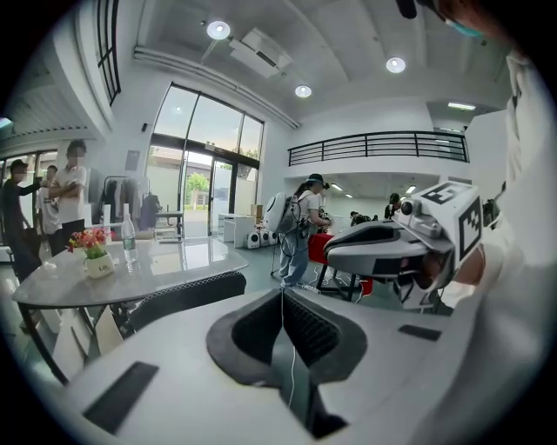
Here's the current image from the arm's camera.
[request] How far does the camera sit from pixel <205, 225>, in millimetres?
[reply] That's 3654 mm.
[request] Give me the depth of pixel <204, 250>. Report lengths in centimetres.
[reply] 75.7 cm from the camera.
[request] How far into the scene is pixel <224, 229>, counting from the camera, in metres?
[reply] About 3.244 m from the camera.
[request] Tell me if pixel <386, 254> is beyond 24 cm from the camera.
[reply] no
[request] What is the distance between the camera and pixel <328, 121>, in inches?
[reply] Depth: 160.5 in.
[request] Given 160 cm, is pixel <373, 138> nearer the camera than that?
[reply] no
